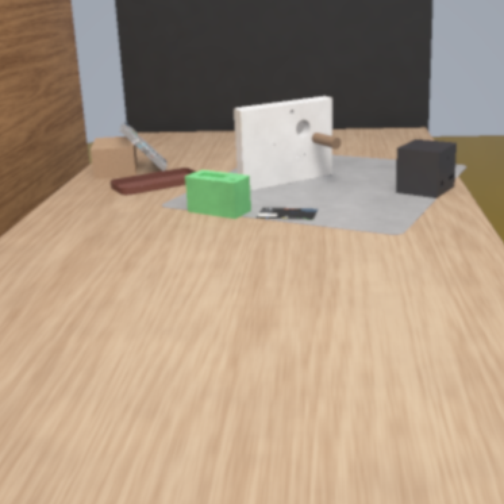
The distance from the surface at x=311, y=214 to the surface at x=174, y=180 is 287 millimeters.
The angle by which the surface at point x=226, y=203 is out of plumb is 0 degrees.
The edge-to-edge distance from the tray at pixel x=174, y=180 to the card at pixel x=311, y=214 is 198 millimeters.
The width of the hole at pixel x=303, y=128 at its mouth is 30 millimeters.
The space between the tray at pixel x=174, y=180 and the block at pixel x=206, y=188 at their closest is 125 millimeters.
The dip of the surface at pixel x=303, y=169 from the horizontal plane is 90 degrees.
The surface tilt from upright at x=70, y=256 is 90 degrees.
